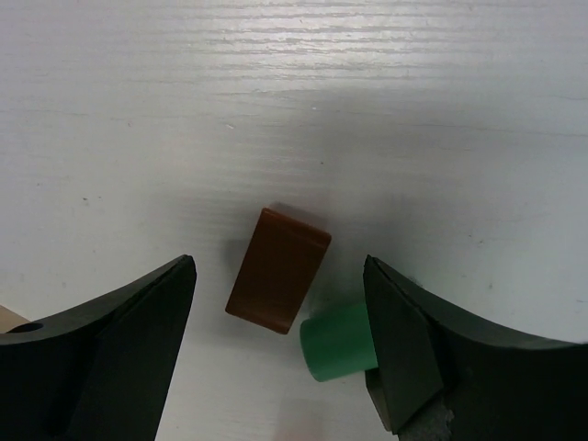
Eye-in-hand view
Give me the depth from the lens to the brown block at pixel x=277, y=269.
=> 15.1 cm
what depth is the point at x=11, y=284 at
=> 20.0 cm
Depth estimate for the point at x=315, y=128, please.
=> 15.3 cm
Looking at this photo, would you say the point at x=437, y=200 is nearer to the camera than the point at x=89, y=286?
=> Yep
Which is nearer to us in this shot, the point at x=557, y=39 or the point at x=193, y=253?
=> The point at x=557, y=39
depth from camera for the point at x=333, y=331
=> 16.0 cm
